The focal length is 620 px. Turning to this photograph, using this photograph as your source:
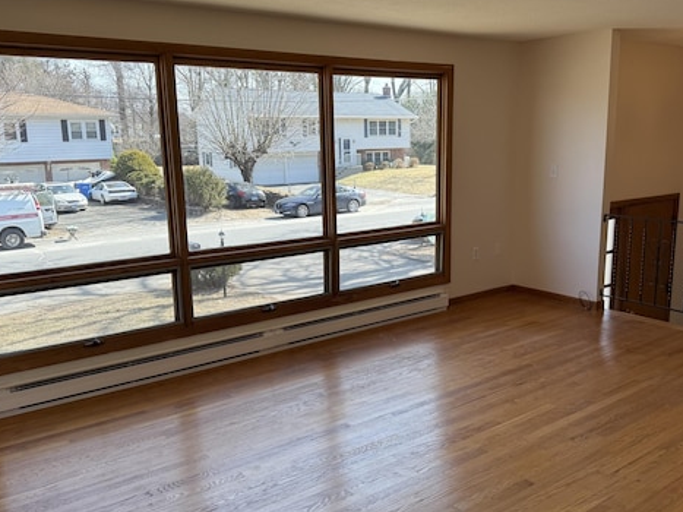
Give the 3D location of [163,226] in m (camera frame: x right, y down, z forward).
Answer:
(-1.20, -0.20, 4.26)

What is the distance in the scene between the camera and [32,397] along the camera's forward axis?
3852 mm

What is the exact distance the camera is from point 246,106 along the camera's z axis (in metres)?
4.51

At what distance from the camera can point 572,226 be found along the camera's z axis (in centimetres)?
565

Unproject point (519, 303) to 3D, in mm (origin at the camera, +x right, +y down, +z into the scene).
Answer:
(1727, 460, 5910)

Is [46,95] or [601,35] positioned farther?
[601,35]

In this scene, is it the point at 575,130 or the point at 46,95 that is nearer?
the point at 46,95

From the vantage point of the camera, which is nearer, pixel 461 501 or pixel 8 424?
pixel 461 501

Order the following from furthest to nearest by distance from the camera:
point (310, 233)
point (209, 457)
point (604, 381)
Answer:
point (310, 233), point (604, 381), point (209, 457)

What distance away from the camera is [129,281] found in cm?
417

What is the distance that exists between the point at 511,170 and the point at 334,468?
397 cm

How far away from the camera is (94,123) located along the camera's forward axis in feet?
12.9

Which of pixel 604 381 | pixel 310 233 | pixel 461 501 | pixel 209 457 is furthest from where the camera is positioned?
pixel 310 233

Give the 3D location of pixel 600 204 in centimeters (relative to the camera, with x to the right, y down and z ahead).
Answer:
(228, -46, 536)

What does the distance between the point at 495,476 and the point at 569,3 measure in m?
2.96

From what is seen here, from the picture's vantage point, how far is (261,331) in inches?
186

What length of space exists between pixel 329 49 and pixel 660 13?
2389 mm

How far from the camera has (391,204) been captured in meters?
5.40

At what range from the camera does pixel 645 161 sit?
242 inches

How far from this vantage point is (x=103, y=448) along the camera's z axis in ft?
11.1

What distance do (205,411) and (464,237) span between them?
122 inches

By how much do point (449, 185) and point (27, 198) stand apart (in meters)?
3.39

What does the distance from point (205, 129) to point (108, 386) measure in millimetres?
1822
